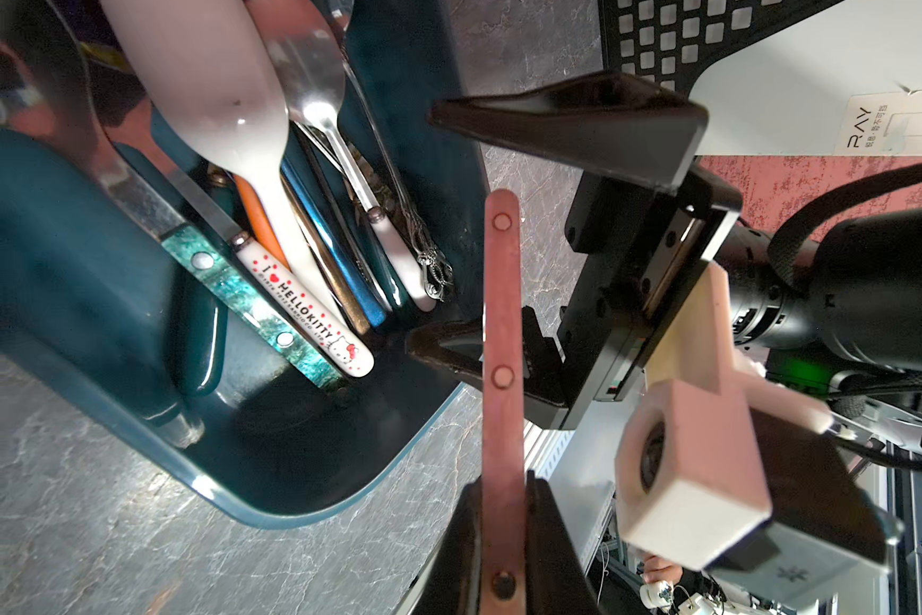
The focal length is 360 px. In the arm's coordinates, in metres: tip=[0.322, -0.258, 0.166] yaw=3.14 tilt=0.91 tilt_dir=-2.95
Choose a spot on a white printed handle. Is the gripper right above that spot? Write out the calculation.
White printed handle: pixel (327, 330)
Spot straight below the gripper: (293, 354)
Error right in the image ~ 0.013 m
Error up in the image ~ 0.008 m
Image right, in the arm's axes = (cos(yaw), sin(yaw)) = (cos(3.14), sin(3.14)) = (-1.000, 0.002)
Image up, in the arm's axes = (-sin(yaw), cos(yaw)) = (-0.002, -1.000)
Move = error right * image right + error up * image up = 0.013 * (-1.000, 0.002) + 0.008 * (-0.002, -1.000) = (-0.013, -0.008) m
Target = tip + move = (0.322, -0.258) + (-0.013, -0.008) = (0.309, -0.266) m
Distance to move = sqrt((-0.013)**2 + (-0.008)**2) = 0.015 m
Lined up (within 0.02 m)? 0.015 < 0.02, so yes
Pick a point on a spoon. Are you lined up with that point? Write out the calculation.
Spoon: pixel (302, 47)
Spot straight below the gripper: (293, 354)
Error right in the image ~ 0.017 m
Error up in the image ~ 0.120 m
Image right, in the arm's axes = (cos(yaw), sin(yaw)) = (cos(3.14), sin(3.14)) = (-1.000, 0.002)
Image up, in the arm's axes = (-sin(yaw), cos(yaw)) = (-0.002, -1.000)
Move = error right * image right + error up * image up = 0.017 * (-1.000, 0.002) + 0.120 * (-0.002, -1.000) = (-0.017, -0.120) m
Target = tip + move = (0.322, -0.258) + (-0.017, -0.120) = (0.305, -0.378) m
Distance to move = sqrt((-0.017)**2 + (-0.120)**2) = 0.121 m
Lined up (within 0.02 m)? 0.121 >= 0.02, so no
